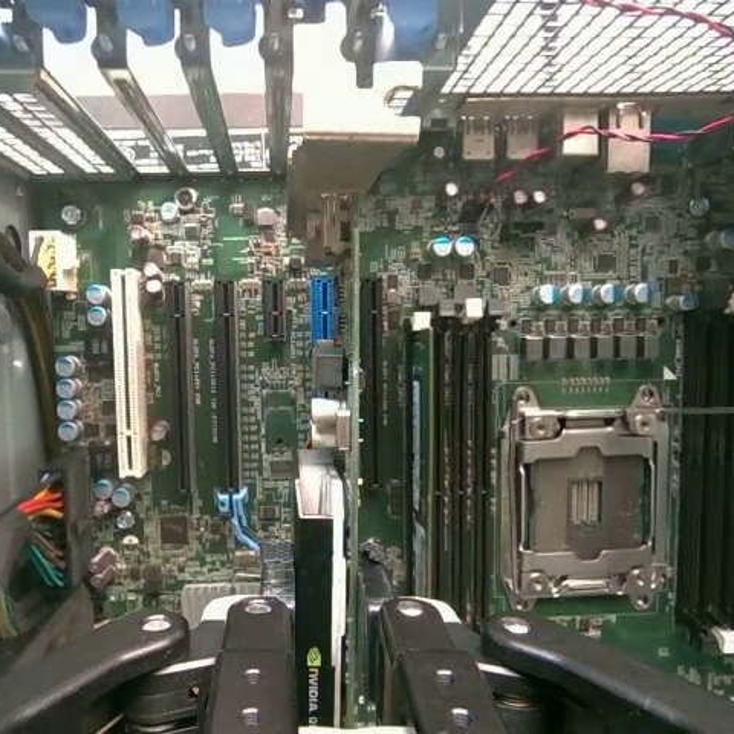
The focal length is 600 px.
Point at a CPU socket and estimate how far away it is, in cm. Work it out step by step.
Position in the image: (583, 474)
Opposite edges: (583, 410), (583, 595)
Size in the image = 595 - 410 = 185 px
True size ≈ 8.3 cm
Distance = focal length × true size / size in the image = 600 × 8.3 / 185 = 26.9 cm
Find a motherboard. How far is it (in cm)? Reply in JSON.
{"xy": [566, 328], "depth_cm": 26.1}
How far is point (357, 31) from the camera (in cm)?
14.5
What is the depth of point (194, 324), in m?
0.26
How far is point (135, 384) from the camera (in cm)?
24.6
